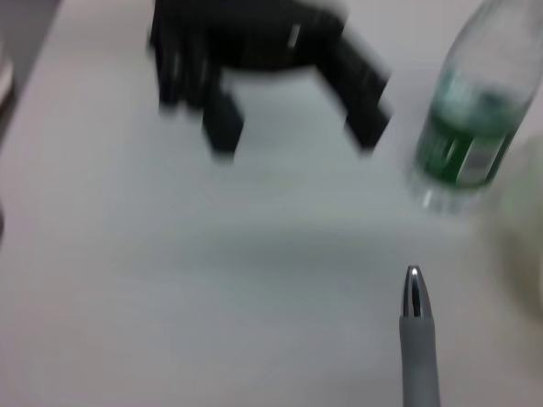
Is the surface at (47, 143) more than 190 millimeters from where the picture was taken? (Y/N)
Y.
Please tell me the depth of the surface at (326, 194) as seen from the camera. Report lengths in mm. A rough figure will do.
About 437 millimeters.
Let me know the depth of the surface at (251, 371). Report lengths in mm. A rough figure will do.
About 334 millimeters.
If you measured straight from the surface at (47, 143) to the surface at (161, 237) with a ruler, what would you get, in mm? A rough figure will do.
About 143 millimeters.
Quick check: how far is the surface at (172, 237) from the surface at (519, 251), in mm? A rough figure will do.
About 240 millimeters.
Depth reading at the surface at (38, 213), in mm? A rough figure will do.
About 414 millimeters.
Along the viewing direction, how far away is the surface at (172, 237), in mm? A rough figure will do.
About 402 millimeters.
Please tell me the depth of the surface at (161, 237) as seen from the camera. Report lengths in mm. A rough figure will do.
About 402 millimeters.
